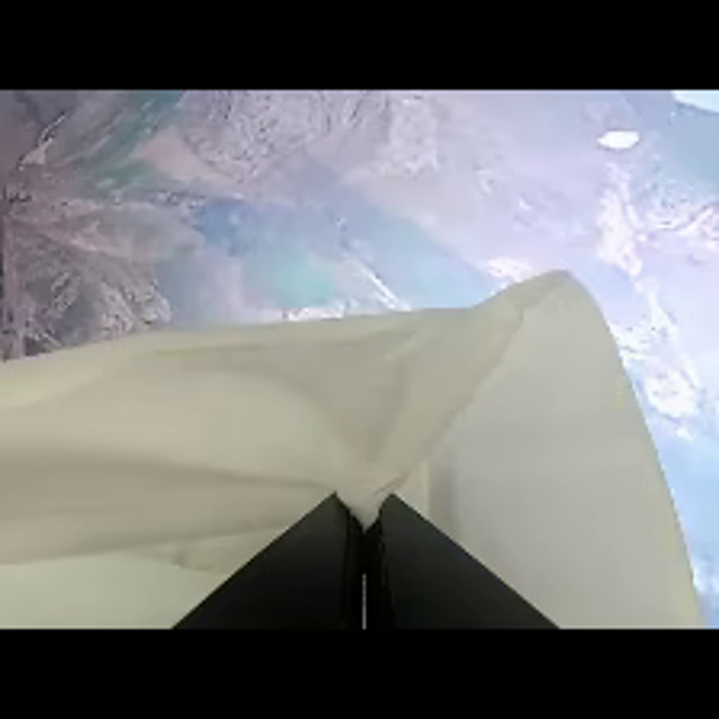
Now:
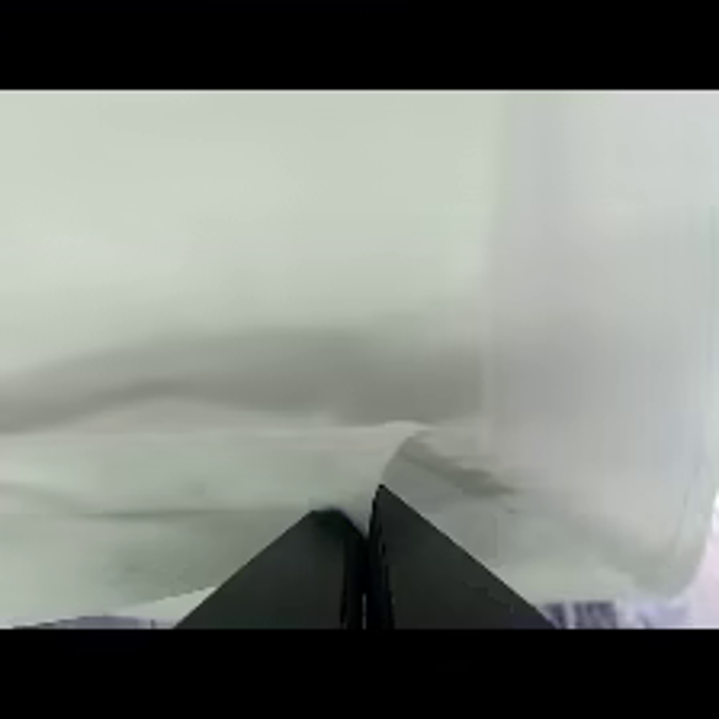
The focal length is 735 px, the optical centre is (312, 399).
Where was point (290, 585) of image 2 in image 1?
on the gripper
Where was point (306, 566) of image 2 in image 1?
on the gripper
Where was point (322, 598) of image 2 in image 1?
on the gripper
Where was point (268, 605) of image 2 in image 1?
on the gripper
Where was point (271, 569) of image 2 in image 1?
on the gripper
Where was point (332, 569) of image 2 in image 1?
on the gripper
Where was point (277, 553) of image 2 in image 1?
on the gripper
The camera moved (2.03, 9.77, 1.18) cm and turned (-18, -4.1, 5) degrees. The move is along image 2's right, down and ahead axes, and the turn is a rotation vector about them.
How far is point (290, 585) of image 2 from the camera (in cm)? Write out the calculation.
Same point in image 1: it moves with the camera, so can't triangulate
Depth by eye ≈ 11.0 cm
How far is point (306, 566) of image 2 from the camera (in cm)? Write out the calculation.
Same point in image 1: it moves with the camera, so can't triangulate
Depth by eye ≈ 11.7 cm
